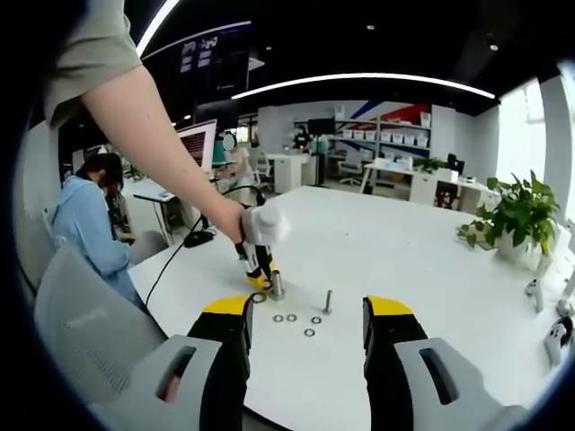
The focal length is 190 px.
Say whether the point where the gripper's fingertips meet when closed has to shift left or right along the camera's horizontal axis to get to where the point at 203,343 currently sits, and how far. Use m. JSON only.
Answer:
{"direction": "left", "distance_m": 0.050}

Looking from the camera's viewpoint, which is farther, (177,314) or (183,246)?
(183,246)

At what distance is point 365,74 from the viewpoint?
2.981 meters

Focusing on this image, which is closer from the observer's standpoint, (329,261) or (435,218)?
(329,261)

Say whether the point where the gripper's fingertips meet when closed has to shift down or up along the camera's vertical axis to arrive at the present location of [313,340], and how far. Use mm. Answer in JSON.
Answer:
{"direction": "down", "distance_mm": 160}

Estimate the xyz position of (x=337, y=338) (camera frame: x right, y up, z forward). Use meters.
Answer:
(0.061, -0.214, 0.275)

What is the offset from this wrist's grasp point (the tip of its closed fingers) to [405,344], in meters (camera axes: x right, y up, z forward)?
(0.030, 0.004, -0.074)

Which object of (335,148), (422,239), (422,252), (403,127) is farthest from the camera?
(335,148)

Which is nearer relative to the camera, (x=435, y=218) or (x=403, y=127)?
(x=435, y=218)

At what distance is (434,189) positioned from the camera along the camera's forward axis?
7.750ft

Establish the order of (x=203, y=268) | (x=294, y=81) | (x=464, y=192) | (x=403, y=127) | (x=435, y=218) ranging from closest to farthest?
(x=203, y=268) → (x=435, y=218) → (x=464, y=192) → (x=294, y=81) → (x=403, y=127)

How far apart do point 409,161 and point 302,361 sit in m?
3.314

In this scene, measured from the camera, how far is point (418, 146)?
4.101m

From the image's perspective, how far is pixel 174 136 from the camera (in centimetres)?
20.8

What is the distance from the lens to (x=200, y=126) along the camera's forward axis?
2.247ft

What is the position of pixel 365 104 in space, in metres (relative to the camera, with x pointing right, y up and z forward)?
(1.829, 3.198, 4.631)

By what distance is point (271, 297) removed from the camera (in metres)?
0.372

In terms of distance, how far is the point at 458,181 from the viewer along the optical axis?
2204mm

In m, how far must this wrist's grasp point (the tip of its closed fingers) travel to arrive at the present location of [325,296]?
0.279

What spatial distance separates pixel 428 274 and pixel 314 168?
12.711 ft

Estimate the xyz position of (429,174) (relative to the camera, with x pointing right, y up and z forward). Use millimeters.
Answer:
(1993, 625, 2434)

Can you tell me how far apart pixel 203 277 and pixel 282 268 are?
0.208m

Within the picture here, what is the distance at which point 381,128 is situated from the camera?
4.508 meters

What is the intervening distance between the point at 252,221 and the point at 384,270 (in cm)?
36.1

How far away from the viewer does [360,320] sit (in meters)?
0.310

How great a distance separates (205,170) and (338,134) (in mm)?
5113

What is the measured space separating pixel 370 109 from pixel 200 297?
5.758 metres
